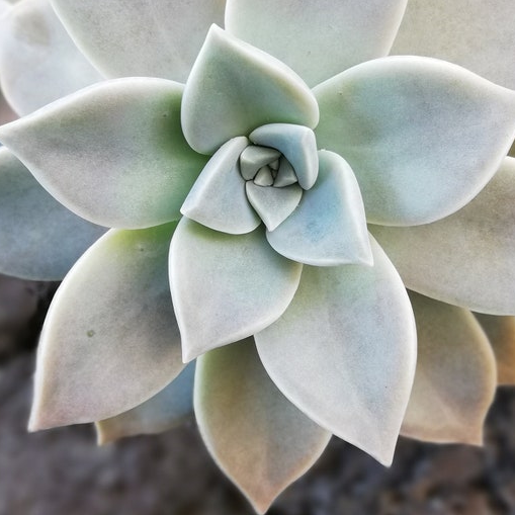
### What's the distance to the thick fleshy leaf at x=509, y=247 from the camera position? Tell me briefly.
It's roughly 7.1 in from the lens.

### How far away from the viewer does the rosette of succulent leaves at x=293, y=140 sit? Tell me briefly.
6.9 in or so.

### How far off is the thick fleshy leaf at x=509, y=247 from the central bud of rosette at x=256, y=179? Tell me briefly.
Estimated: 1.6 in.

